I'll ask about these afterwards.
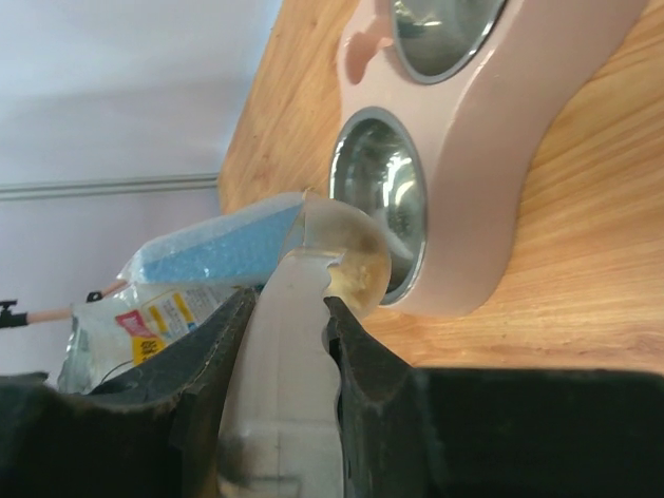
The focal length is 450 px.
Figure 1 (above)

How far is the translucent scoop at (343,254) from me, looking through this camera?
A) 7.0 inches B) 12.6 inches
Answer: A
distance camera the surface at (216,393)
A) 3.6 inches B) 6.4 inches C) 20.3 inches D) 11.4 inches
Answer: A
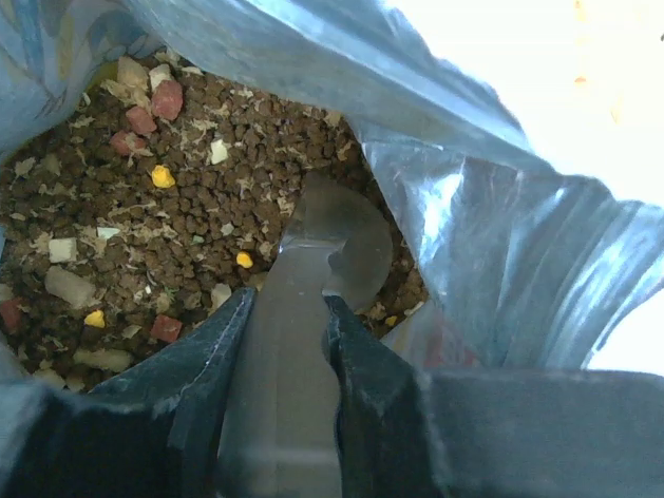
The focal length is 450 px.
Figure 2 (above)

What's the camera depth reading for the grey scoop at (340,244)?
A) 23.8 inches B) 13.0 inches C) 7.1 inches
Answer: C
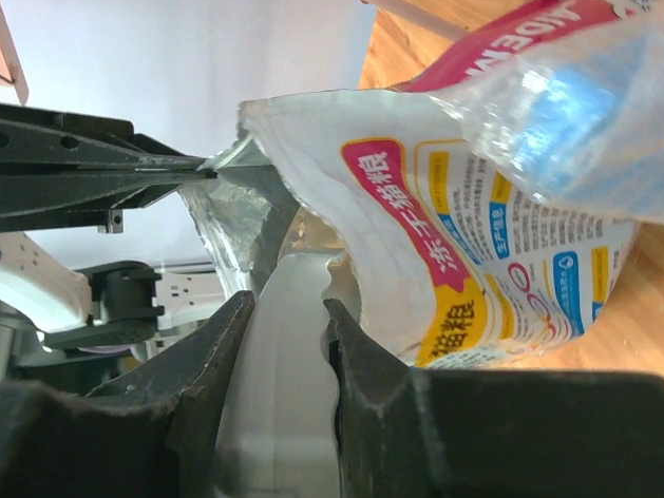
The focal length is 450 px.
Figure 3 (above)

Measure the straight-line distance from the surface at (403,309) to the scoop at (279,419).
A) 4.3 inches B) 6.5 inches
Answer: A
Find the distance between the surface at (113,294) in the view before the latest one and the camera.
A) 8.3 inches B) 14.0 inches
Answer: A
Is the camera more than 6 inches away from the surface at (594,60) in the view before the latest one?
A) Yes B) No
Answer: A
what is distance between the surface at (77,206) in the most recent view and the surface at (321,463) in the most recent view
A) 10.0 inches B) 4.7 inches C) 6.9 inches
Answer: A
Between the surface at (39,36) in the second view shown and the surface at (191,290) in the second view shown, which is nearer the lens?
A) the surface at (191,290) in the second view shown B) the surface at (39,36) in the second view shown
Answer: B
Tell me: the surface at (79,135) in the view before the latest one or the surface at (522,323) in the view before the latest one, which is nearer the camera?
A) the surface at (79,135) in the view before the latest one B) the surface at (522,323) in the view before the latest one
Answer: B
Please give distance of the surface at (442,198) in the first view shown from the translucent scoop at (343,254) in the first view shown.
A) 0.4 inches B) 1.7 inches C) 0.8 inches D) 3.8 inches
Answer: D
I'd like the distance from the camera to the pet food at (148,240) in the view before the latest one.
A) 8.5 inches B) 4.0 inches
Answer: A
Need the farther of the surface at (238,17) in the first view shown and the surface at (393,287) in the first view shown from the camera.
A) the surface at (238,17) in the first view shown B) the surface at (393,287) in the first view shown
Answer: A
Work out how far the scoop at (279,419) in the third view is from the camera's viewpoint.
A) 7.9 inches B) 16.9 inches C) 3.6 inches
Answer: C
